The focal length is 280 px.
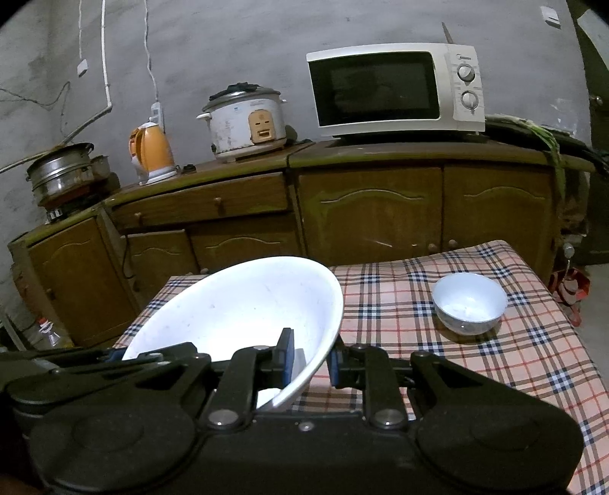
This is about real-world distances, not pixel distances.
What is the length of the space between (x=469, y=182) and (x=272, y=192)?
504 millimetres

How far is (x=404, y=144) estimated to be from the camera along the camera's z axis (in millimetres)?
655

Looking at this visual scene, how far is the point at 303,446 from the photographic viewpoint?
0.158ft

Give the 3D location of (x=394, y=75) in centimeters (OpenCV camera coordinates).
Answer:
(22.3, -48.1, 57.3)

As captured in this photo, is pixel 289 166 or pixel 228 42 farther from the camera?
pixel 228 42

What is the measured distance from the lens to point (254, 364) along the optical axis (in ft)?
0.269

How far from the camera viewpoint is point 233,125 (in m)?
0.800

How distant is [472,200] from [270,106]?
2.214 ft

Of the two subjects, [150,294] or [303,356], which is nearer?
[303,356]

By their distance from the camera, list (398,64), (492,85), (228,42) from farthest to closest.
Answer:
(228,42) > (492,85) > (398,64)

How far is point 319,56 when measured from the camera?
1.930 feet

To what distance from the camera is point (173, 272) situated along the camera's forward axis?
3.128 feet

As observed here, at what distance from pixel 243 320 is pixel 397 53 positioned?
721 mm

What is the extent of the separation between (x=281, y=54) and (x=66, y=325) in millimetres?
1495

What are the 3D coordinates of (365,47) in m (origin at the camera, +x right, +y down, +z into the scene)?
(0.151, -0.554, 0.547)

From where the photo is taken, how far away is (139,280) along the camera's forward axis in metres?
1.033

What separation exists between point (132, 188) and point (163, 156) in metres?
0.179

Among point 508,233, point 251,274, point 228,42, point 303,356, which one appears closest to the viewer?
point 303,356

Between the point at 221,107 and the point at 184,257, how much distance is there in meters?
0.515

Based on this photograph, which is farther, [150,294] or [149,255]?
[150,294]

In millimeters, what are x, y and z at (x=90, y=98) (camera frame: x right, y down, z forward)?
(-1351, -1048, 1136)

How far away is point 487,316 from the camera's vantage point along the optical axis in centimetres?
38.9

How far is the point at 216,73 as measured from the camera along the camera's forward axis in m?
1.016
